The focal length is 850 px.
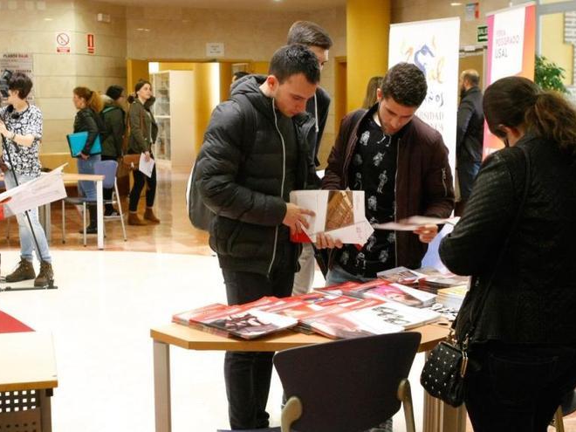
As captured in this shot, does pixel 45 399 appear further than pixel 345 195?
No

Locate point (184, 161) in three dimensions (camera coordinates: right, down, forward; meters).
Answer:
(-2.41, -1.28, 19.82)

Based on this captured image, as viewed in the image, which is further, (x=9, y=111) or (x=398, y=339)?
(x=9, y=111)

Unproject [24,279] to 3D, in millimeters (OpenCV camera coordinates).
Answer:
(-2228, 540, 7147)

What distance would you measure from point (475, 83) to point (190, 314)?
6036mm

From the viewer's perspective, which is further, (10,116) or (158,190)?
(158,190)

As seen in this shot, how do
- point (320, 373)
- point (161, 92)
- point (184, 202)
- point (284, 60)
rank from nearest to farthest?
point (320, 373)
point (284, 60)
point (184, 202)
point (161, 92)

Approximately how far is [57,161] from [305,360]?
11.4 metres

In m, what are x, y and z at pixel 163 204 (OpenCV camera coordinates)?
(-1.86, -0.17, 12.71)

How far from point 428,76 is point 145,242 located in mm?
3971

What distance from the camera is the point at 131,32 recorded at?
47.9ft

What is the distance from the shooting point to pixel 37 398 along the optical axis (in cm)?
248

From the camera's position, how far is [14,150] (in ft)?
23.0

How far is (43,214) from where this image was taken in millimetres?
8768

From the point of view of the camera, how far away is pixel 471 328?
2264mm

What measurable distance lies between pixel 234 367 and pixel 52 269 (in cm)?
457

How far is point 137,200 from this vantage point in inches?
417

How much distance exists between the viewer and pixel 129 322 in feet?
19.2

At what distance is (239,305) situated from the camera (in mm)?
2892

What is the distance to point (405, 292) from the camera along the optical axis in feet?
9.99

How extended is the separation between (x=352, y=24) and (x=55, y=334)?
28.9ft

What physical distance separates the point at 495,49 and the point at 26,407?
4828 mm

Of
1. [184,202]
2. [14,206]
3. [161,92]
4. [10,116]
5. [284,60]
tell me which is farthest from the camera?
[161,92]
